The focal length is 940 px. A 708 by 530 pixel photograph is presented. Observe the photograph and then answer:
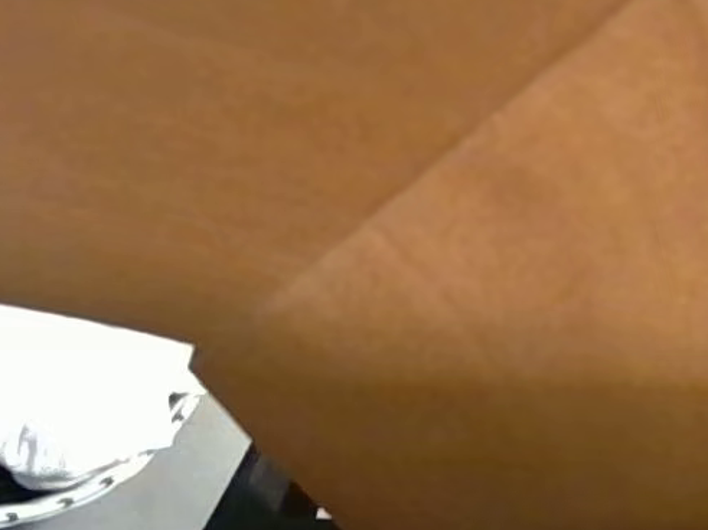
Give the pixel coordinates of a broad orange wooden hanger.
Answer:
(558, 257)

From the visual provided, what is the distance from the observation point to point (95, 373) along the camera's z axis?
0.871 metres

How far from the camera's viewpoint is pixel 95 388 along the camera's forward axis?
0.867 m

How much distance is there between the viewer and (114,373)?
2.885 feet

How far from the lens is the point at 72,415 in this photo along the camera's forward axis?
2.792 ft
